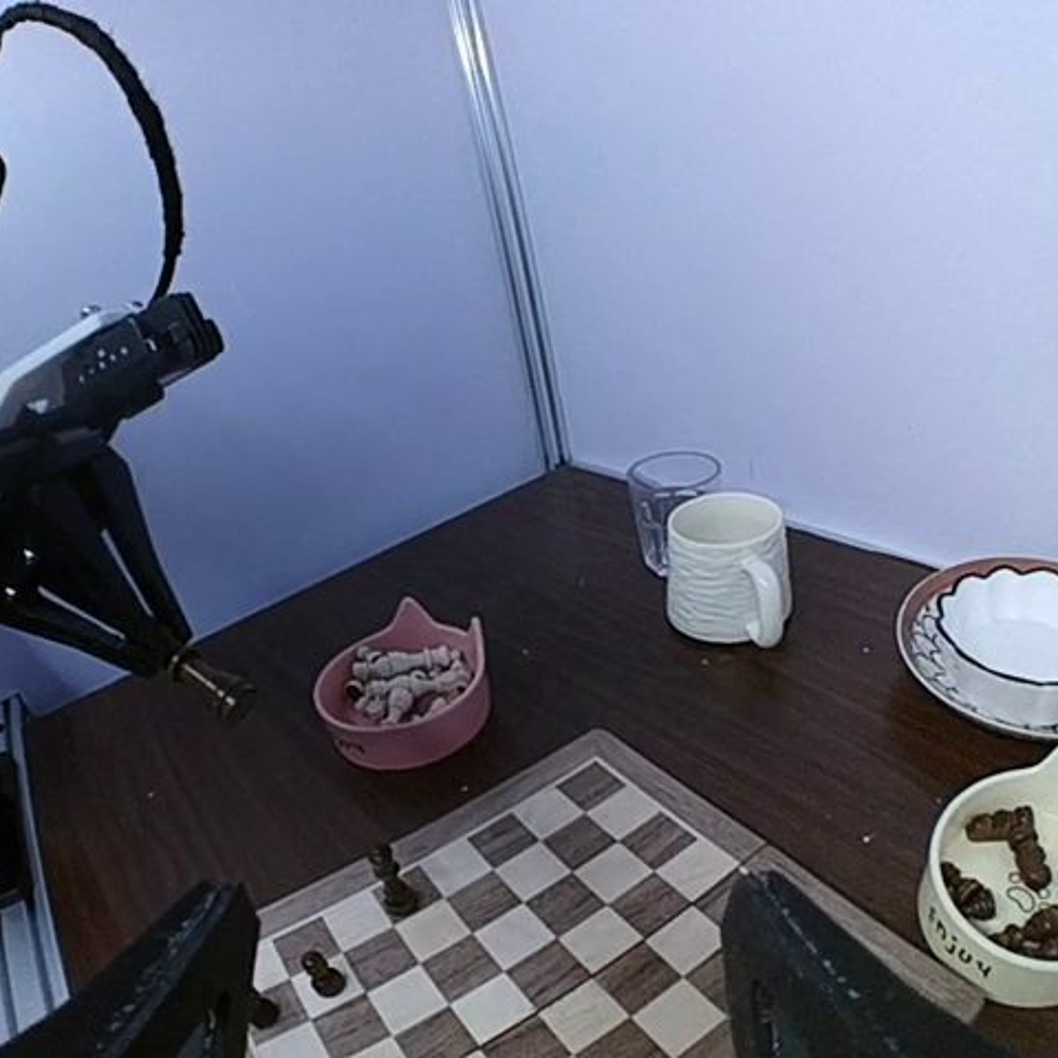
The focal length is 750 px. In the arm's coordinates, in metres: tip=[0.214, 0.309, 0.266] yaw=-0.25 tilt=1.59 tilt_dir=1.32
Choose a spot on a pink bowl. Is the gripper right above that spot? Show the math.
Pink bowl: pixel (426, 739)
Going straight down, the gripper lands: below the picture
Offset right in the picture ≈ -0.087 m
Offset up in the picture ≈ 0.328 m
Picture right, in the arm's axes = (cos(yaw), sin(yaw)) = (cos(-0.25), sin(-0.25)) = (0.969, -0.247)
Picture up, in the arm's axes = (-sin(yaw), cos(yaw)) = (0.247, 0.969)
Move = offset right × picture right + offset up × picture up = -0.087 × (0.969, -0.247) + 0.328 × (0.247, 0.969) = (-0.003, 0.339) m
Target = tip + move = (0.214, 0.309) + (-0.003, 0.339) = (0.211, 0.648) m
Distance to move = √((-0.003)² + 0.339²) = 0.339 m
Lined up (within 0.02 m)? 0.339 ≥ 0.02, so no
